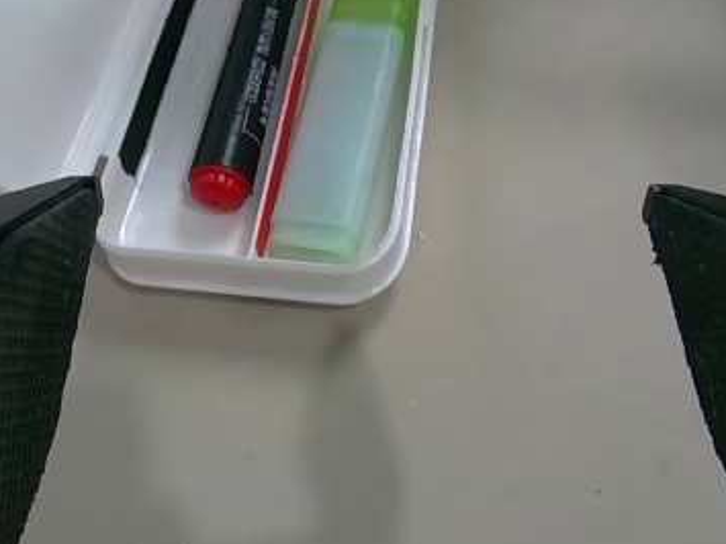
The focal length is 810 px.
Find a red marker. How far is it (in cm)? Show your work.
Location: (248, 70)
Opposite edges: (227, 55), (279, 67)
Apparent size = √((279 - 227)² + (67 - 55)²) = 53 px
Real size ≈ 1.6 cm
Distance from the camera = focal length · real size / apparent size = 810 · 1.6 / 53 = 24.5 cm
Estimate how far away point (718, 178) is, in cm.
21.9
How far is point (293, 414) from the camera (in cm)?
19.6
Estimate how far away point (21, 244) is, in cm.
7.7
